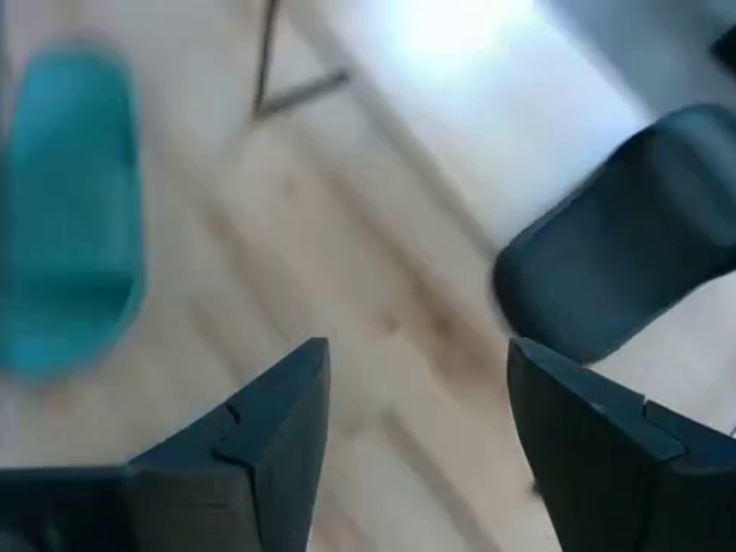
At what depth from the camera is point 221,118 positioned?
455 mm

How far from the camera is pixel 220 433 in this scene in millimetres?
67

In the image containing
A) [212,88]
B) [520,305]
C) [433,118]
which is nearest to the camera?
[520,305]

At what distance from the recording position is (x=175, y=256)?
396 mm

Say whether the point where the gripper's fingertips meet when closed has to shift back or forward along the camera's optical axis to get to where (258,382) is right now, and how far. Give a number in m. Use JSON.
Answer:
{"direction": "back", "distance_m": 0.025}

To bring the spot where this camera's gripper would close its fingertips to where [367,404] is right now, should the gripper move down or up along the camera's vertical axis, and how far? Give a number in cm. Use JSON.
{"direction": "down", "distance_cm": 8.1}

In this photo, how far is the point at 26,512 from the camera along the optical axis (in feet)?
0.117

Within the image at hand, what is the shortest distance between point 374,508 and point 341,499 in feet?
0.085

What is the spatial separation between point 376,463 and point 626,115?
0.326 meters

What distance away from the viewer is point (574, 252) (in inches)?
10.67

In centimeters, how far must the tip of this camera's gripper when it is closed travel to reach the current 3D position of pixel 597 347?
17.5

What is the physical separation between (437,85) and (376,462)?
27.4cm

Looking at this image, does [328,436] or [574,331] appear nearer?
[574,331]

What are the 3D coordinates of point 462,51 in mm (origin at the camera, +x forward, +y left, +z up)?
(353, -67, 160)

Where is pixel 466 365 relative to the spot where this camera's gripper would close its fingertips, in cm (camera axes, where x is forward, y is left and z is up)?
(31.5, -7.0, -5.8)

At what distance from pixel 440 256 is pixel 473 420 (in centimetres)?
14.7

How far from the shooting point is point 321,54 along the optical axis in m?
0.514

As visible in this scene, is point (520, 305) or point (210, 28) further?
point (210, 28)

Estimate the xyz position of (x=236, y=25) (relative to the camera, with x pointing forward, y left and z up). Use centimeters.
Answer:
(50.1, 13.0, 24.9)

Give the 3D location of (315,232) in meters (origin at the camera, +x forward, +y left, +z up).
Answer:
(0.435, 0.045, 0.038)

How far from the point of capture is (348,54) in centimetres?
32.6

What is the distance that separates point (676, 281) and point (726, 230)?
0.139ft

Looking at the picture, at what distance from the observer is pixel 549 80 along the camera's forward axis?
14.45 inches

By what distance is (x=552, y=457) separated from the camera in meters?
0.086

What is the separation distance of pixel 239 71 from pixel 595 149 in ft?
1.079

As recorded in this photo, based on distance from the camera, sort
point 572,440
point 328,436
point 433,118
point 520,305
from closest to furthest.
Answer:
point 572,440
point 520,305
point 433,118
point 328,436

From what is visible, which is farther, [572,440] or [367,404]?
[367,404]
